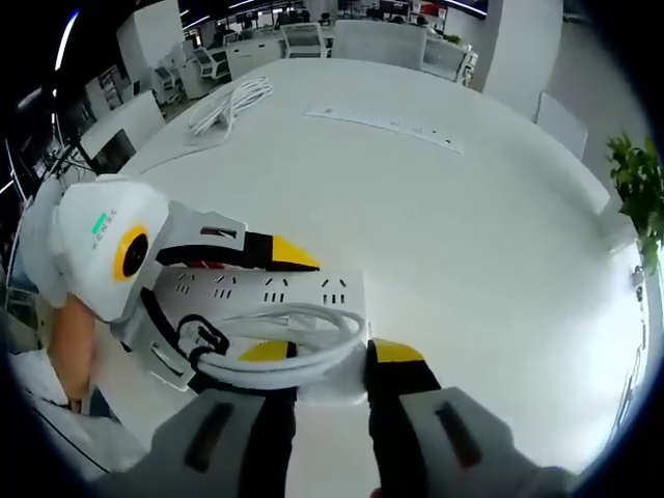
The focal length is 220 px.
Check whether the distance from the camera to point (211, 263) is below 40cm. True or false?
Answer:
True.
